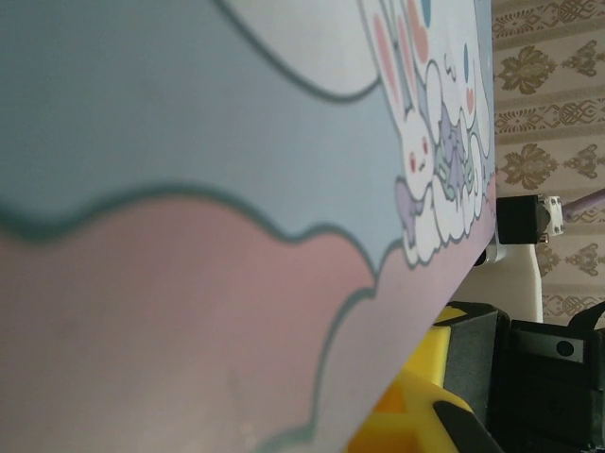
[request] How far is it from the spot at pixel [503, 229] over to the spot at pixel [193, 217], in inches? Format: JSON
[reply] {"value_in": 6.5}
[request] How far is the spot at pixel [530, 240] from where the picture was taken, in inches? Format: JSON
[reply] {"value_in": 6.5}
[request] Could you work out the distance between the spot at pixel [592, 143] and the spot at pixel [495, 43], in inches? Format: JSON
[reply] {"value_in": 7.9}
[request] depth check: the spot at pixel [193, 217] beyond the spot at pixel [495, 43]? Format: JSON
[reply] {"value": false}
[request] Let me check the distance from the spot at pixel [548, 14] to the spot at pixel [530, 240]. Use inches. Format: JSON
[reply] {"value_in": 20.9}
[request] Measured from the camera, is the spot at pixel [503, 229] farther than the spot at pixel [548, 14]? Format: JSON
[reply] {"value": false}
